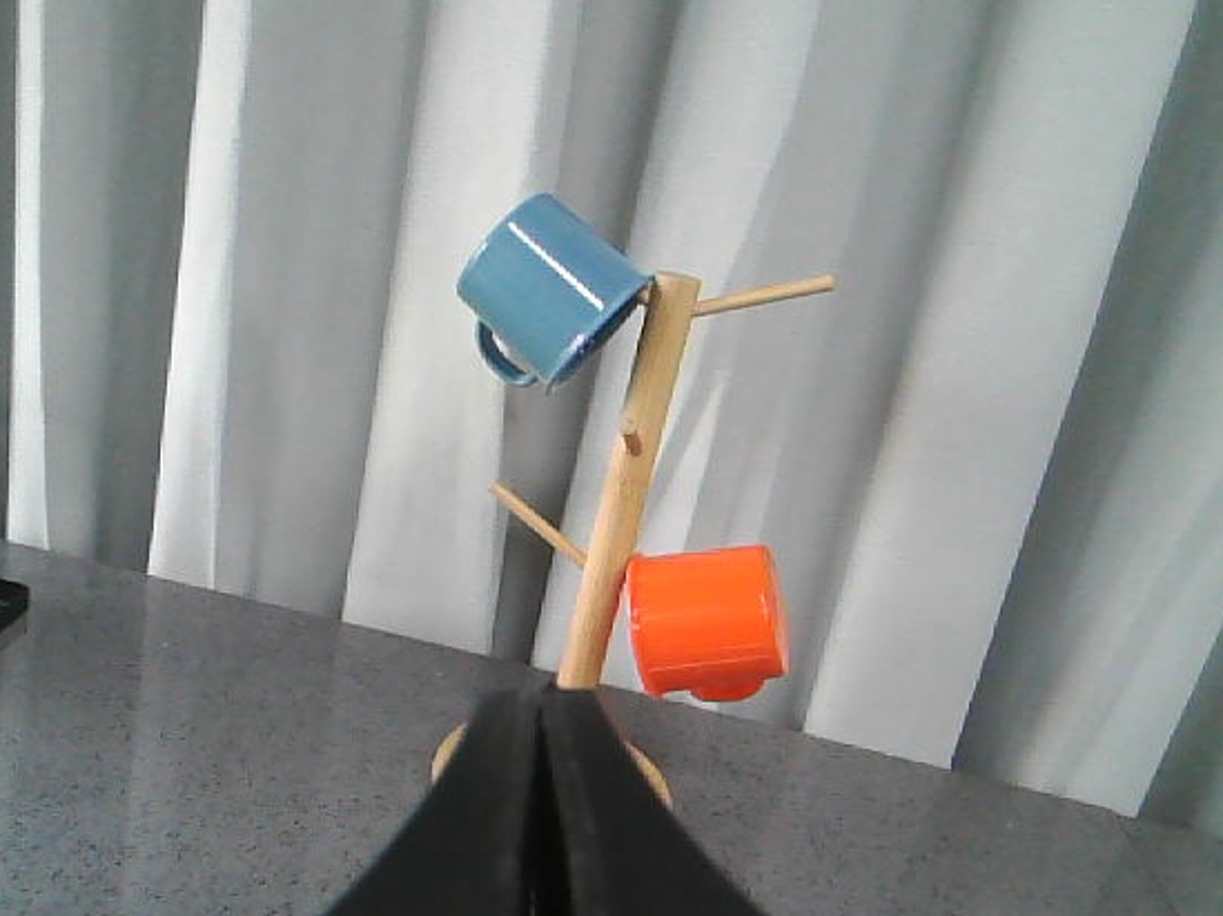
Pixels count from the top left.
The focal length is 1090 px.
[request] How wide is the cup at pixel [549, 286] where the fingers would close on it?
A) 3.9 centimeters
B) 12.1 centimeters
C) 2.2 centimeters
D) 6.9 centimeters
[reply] D) 6.9 centimeters
